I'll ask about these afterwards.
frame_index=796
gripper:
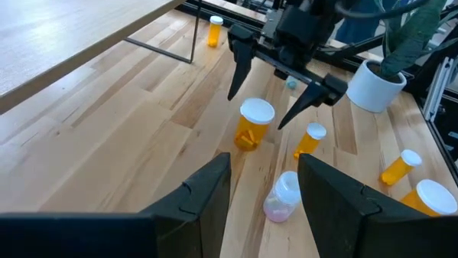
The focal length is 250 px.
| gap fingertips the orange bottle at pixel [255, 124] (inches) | 8.5 |
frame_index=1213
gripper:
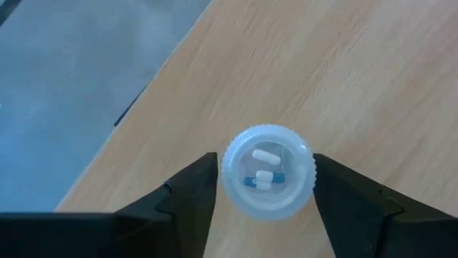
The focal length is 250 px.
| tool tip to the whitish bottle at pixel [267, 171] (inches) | 1.2 |
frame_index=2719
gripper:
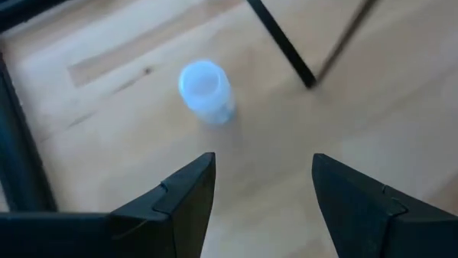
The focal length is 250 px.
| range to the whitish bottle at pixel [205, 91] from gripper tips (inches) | 3.3 |
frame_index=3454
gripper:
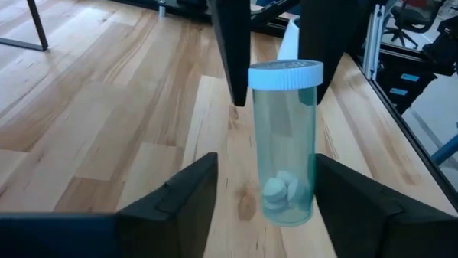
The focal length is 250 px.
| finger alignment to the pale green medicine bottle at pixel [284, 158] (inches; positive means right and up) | [0.1, 0.5] |
